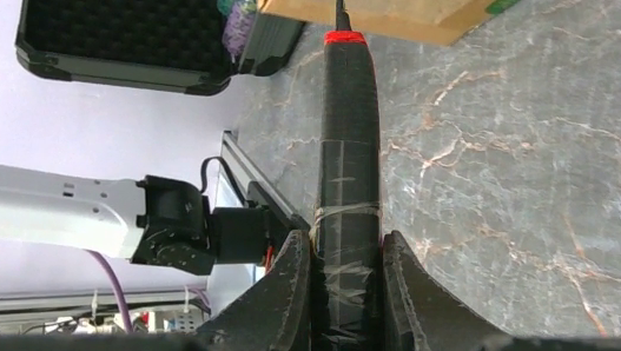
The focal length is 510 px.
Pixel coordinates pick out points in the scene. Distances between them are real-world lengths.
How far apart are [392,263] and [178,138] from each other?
0.758m

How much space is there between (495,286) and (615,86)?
0.114 m

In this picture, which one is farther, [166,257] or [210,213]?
[210,213]

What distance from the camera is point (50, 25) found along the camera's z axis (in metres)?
0.536

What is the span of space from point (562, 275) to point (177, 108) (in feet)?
2.277

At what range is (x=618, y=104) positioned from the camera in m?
0.195

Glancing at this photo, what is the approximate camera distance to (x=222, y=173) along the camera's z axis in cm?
83.3

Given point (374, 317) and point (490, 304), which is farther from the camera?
point (490, 304)

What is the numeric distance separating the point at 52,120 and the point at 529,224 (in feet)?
2.334

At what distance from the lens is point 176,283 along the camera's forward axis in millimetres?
905

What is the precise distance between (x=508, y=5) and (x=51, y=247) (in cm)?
76.9

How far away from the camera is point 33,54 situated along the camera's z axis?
0.516m

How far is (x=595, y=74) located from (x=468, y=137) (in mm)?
85

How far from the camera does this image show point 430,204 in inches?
12.28

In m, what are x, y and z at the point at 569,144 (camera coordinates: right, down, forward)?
(0.115, -0.014, 0.216)

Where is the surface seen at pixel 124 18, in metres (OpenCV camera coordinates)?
(-0.199, -0.169, 0.570)

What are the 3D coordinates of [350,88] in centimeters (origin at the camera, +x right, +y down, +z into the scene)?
(1.2, -2.4, 14.4)

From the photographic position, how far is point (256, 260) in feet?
1.839

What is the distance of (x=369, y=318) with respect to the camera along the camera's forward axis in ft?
0.373

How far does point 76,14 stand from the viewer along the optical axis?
55.2 centimetres

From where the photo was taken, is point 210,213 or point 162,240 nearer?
point 162,240

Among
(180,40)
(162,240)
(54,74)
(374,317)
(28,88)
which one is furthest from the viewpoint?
(28,88)

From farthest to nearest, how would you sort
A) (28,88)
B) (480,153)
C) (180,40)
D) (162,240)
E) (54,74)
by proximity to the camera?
1. (28,88)
2. (180,40)
3. (54,74)
4. (162,240)
5. (480,153)
